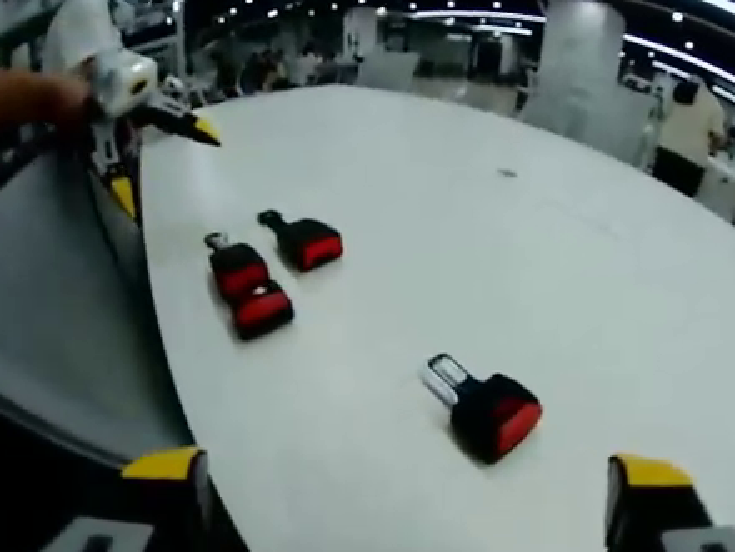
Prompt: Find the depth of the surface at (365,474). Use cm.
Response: 19.7 cm

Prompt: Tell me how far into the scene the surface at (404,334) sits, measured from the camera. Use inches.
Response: 11.6 in

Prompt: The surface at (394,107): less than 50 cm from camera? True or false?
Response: False

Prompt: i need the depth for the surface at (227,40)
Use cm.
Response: 403.9 cm

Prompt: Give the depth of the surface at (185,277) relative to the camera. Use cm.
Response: 36.0 cm

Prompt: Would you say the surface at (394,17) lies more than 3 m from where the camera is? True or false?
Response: True

